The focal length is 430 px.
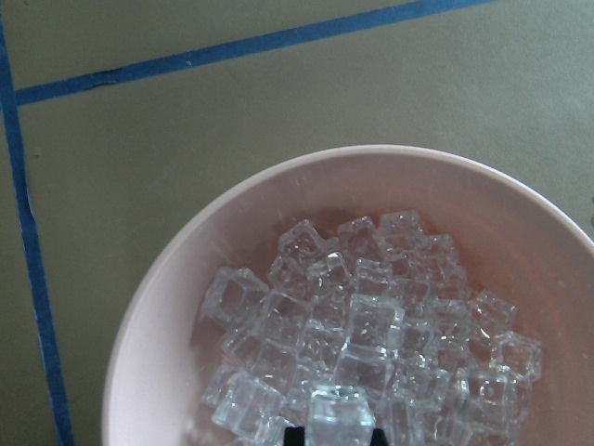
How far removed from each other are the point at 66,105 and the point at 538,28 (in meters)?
0.30

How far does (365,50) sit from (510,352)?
190 millimetres

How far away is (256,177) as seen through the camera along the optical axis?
0.531 ft

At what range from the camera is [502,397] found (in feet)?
0.68

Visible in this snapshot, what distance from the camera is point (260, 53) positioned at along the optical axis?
0.876 ft

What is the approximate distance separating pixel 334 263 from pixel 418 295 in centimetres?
4.5

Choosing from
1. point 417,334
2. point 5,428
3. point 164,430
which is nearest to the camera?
point 164,430

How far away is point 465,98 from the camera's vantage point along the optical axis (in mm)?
264

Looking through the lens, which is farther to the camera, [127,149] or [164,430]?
[127,149]

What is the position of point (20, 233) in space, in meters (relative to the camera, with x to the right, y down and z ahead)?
(-0.169, 0.007, 0.262)

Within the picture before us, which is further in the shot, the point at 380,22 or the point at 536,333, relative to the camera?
the point at 380,22

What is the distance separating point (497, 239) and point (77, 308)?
237 millimetres

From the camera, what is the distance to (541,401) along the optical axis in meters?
0.21

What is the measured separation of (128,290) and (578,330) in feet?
0.77

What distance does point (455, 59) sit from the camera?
0.27 m

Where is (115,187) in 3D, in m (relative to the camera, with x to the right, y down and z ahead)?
(-0.112, -0.021, 0.263)

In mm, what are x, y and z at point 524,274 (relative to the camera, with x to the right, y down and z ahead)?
(105, 24, 198)

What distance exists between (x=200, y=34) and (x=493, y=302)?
0.756ft

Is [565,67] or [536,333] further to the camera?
[565,67]

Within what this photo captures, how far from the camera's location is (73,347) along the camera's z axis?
0.845 ft

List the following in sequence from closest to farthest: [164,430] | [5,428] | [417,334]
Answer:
1. [164,430]
2. [417,334]
3. [5,428]

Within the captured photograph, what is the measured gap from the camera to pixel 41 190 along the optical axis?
263 mm

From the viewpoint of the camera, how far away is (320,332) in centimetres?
21.0
